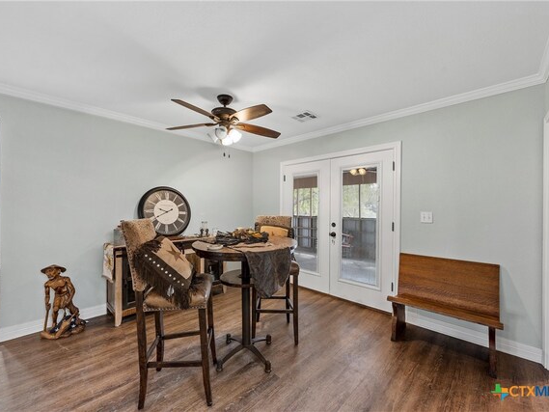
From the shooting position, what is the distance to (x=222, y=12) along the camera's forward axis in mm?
1549

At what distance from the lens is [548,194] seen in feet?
7.32

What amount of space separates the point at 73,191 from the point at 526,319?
483cm

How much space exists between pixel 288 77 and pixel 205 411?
2686 millimetres

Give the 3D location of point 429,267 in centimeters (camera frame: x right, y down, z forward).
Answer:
(169, 67, 284)

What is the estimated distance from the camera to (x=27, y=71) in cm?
219

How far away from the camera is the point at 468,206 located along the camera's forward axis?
2.70 m

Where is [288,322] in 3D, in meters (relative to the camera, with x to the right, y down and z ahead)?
(0.15, 1.36, 2.96)

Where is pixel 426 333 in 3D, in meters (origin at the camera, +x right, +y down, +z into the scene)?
(1.65, 1.38, 2.82)

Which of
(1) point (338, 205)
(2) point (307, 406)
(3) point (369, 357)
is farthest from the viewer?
(1) point (338, 205)

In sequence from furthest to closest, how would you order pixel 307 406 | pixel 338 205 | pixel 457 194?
pixel 338 205, pixel 457 194, pixel 307 406

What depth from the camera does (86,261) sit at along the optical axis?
300 cm

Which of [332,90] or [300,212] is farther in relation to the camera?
[300,212]

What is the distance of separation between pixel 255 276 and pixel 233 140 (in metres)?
1.49

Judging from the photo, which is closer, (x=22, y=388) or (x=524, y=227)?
(x=22, y=388)

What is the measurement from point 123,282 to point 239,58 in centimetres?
273

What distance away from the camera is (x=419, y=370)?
7.06 ft

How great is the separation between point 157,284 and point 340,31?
207 cm

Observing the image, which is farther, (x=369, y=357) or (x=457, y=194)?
(x=457, y=194)

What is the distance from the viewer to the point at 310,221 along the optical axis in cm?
416

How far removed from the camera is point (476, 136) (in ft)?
8.75

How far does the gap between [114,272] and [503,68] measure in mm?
4304

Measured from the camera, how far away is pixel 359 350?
2415 mm
